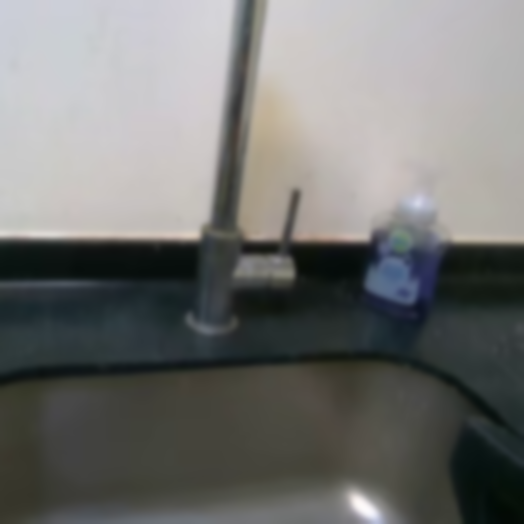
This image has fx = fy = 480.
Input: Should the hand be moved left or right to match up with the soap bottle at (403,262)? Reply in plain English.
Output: The soap bottle at (403,262) is positioned to the gripper's right.
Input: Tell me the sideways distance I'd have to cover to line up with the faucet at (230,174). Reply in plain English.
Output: I need to move sideways to line up with the faucet at (230,174), and the move is 0.2 cm right.
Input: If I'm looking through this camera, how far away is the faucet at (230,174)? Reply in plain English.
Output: The depth of the faucet at (230,174) is 38.7 cm.
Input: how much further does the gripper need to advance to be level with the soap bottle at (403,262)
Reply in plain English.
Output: Moving straight along its axis, the tool tip reaches the level of the soap bottle at (403,262) after 36.7 cm.
